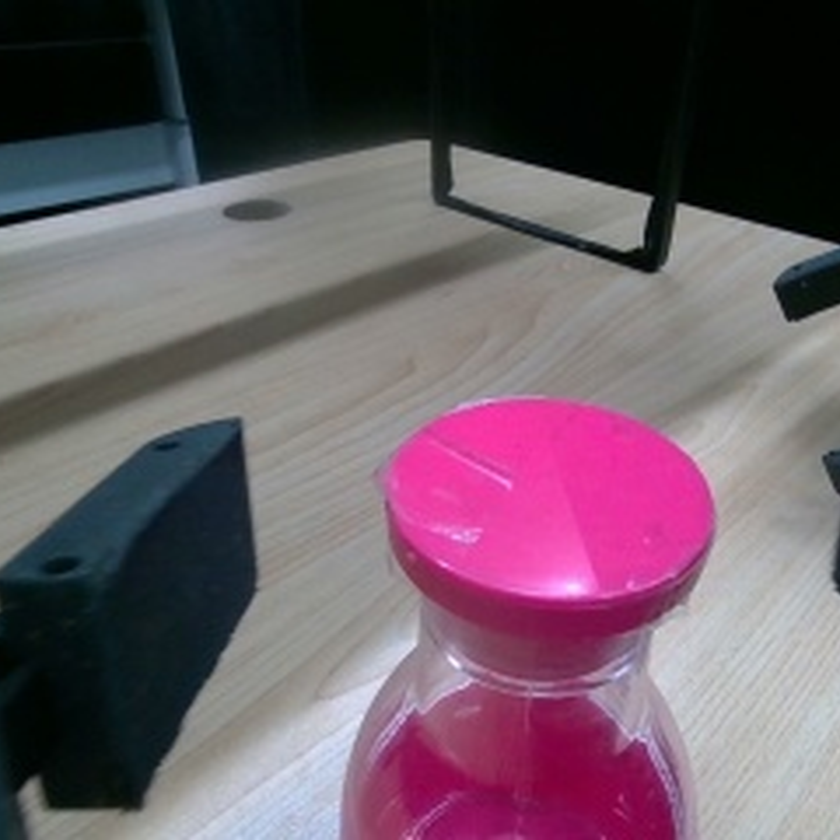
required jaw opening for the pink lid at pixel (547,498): 3.9 centimeters
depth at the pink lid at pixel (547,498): 9.5 centimeters
